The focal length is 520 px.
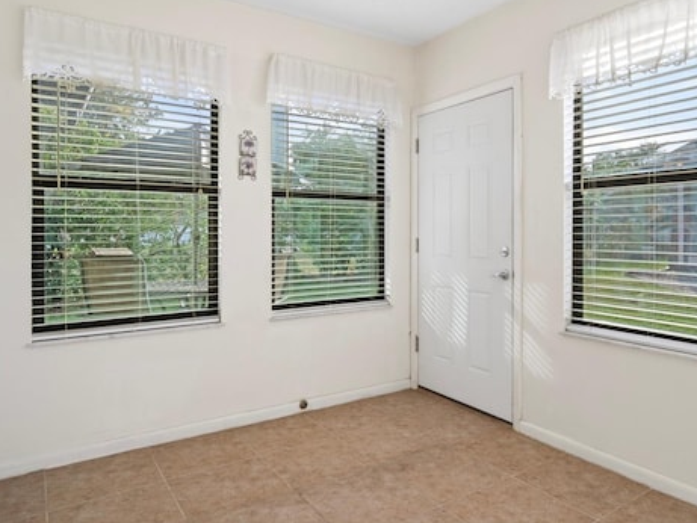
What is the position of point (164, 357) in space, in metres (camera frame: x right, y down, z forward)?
(-1.08, 0.56, 3.23)

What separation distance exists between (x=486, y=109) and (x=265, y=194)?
1.57 metres

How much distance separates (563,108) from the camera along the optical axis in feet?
9.35

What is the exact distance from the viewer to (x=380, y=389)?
13.1 feet

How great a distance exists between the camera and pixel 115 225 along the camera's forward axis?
3081 mm

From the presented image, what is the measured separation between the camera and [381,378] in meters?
4.02

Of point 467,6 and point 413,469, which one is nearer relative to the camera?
point 413,469

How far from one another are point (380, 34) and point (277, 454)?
291 cm

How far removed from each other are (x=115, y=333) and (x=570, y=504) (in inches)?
99.4

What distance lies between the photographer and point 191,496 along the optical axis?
2571 millimetres

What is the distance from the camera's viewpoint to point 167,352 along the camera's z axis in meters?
3.24

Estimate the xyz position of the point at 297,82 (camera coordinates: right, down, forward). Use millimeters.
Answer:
(-336, -1199, 3507)

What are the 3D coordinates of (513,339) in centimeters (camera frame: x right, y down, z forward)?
(104, 49, 325)

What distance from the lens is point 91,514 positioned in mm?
2454

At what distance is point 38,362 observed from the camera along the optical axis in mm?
2917

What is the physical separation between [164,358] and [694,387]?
9.26 ft

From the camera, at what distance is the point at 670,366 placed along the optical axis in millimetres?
2376

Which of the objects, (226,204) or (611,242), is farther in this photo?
(226,204)

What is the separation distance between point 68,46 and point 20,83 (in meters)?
0.31

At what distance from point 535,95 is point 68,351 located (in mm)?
2999
